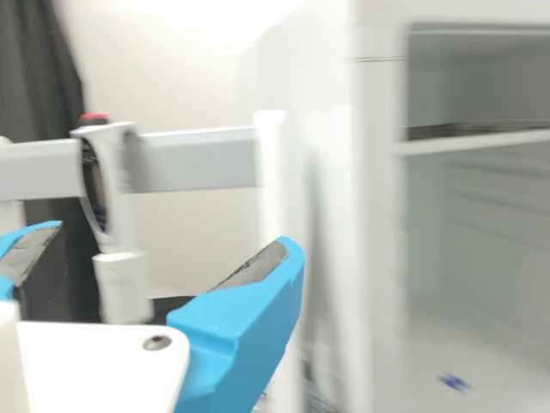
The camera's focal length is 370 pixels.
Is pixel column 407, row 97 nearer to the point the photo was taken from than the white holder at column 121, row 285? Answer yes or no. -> no
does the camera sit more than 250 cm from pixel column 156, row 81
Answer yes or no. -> no
